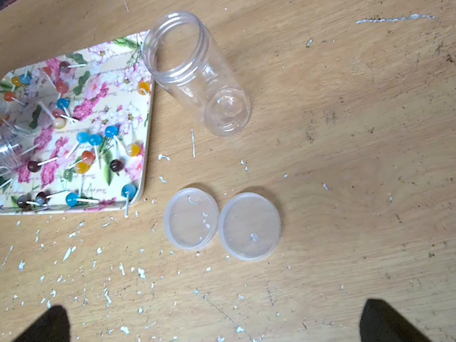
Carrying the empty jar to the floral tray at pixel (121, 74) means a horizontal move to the left in the frame.
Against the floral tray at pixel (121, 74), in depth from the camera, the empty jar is closer.
